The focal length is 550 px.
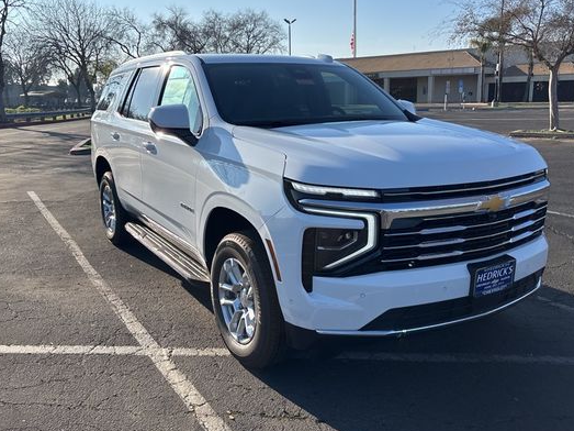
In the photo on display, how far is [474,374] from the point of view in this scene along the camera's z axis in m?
3.55

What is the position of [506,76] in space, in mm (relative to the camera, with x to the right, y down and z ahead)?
(25676, -16249, 63318)

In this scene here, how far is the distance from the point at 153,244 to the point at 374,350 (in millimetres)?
2177

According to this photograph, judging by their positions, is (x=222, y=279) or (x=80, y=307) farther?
(x=80, y=307)

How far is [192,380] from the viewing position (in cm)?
350

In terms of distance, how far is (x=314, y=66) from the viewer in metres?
4.87

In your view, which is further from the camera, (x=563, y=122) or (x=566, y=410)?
(x=563, y=122)

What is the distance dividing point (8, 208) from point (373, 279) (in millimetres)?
7678

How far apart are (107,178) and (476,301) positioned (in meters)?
4.57

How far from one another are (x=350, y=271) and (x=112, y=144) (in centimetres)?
394

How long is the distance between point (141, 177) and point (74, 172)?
8587 millimetres

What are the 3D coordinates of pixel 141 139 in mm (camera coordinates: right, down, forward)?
(-1339, -701, 4987)

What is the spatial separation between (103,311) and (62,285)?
0.88m

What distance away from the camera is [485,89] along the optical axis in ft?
212

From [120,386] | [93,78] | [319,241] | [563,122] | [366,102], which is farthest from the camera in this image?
[93,78]

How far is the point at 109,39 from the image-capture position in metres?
58.0

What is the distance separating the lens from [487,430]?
2.97 m

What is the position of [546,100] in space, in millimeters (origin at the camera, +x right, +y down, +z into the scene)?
(29303, -12985, 61313)

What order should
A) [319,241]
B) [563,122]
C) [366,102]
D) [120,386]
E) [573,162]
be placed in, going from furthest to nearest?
[563,122]
[573,162]
[366,102]
[120,386]
[319,241]

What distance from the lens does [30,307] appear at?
4.69 meters

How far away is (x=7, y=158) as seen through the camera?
1587 centimetres

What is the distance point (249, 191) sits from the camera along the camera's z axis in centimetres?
323

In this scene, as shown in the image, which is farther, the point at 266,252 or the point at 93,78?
the point at 93,78
